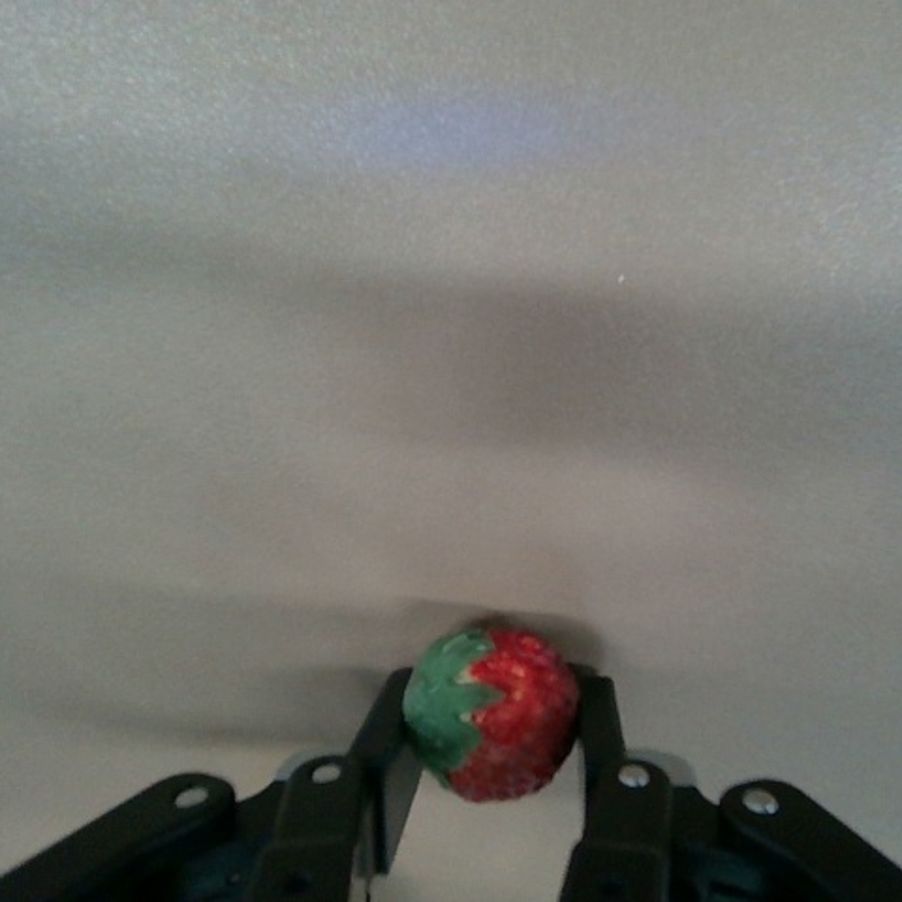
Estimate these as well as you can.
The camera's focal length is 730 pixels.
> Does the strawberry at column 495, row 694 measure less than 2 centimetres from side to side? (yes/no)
No.
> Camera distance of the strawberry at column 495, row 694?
13.2 centimetres.
